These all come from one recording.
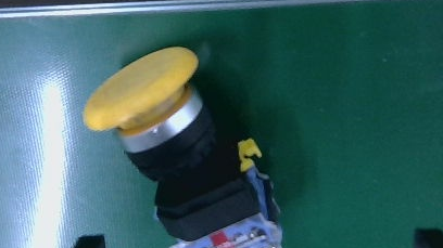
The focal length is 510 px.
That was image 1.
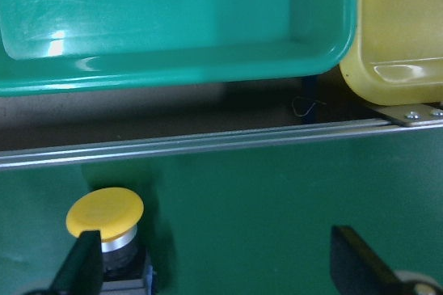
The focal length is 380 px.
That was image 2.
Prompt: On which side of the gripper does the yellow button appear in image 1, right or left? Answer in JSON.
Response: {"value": "left"}

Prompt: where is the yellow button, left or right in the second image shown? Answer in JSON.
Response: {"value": "left"}

